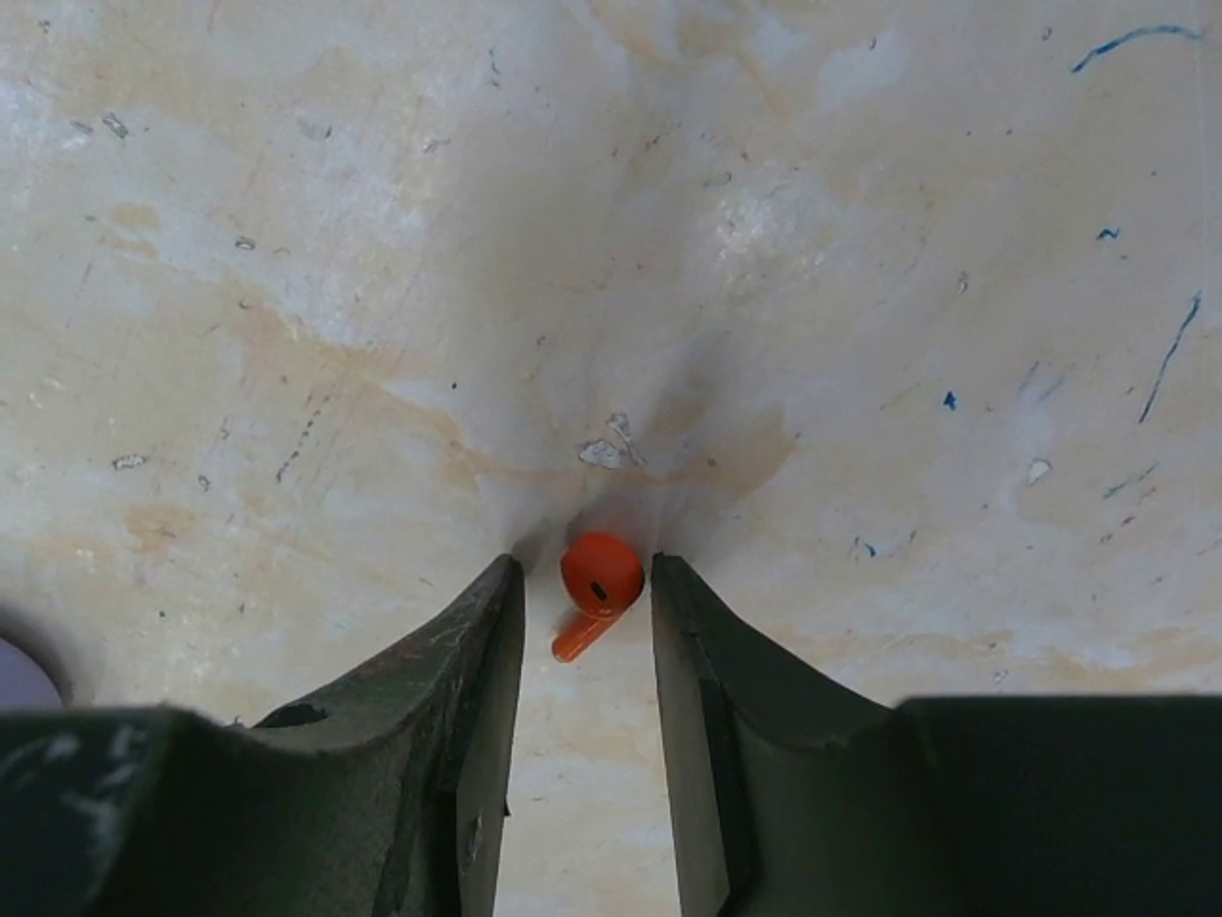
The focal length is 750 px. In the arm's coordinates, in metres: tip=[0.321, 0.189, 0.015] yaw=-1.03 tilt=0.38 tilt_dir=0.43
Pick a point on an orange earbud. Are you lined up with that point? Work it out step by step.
Orange earbud: at (600, 564)
Spot straight below the gripper: (592, 566)
Offset right in the picture: about 0.002 m
Offset up in the picture: about 0.003 m
Picture right, in the arm's axes = (cos(yaw), sin(yaw)) = (cos(-1.03), sin(-1.03)) = (0.515, -0.857)
Picture up, in the arm's axes = (-sin(yaw), cos(yaw)) = (0.857, 0.515)
Move = offset right * picture right + offset up * picture up = 0.002 * (0.515, -0.857) + 0.003 * (0.857, 0.515) = (0.004, 0.000) m
Goal = tip + move = (0.321, 0.189) + (0.004, 0.000) = (0.325, 0.189) m
Distance to move = sqrt(0.004^2 + 0.000^2) = 0.004 m
Lined up (within 0.02 m)? 0.004 < 0.02, so yes
